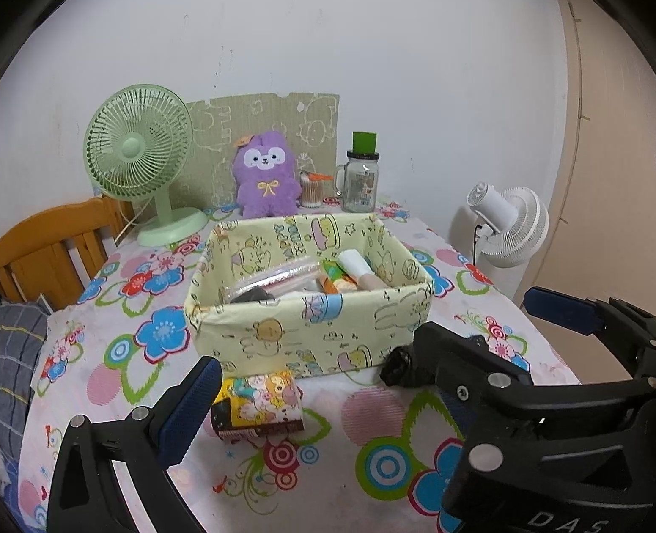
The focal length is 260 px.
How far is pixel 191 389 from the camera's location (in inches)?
3.07

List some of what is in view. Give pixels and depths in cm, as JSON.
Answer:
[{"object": "small cartoon-print packet", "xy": [259, 405], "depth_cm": 17.9}]

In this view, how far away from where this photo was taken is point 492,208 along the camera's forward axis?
641 millimetres

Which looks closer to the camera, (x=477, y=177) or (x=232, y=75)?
(x=232, y=75)

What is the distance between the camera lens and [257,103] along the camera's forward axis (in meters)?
0.52

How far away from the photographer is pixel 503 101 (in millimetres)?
632

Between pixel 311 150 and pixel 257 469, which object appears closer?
pixel 257 469

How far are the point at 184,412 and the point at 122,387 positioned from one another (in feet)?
0.73

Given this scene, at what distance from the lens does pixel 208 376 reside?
0.09 metres

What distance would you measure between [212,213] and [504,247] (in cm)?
81.9

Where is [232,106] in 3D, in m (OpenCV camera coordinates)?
(-0.225, -0.386, 0.508)

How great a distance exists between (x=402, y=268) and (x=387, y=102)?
57.4 centimetres

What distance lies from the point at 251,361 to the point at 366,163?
1.554 ft

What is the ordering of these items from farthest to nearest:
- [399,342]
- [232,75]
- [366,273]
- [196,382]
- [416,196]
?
1. [416,196]
2. [232,75]
3. [366,273]
4. [399,342]
5. [196,382]

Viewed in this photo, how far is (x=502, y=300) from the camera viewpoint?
33.6 cm

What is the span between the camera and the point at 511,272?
1.08 m

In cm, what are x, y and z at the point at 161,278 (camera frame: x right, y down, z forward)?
(-26.6, 1.6, 35.6)

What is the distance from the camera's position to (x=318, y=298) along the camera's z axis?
175 mm
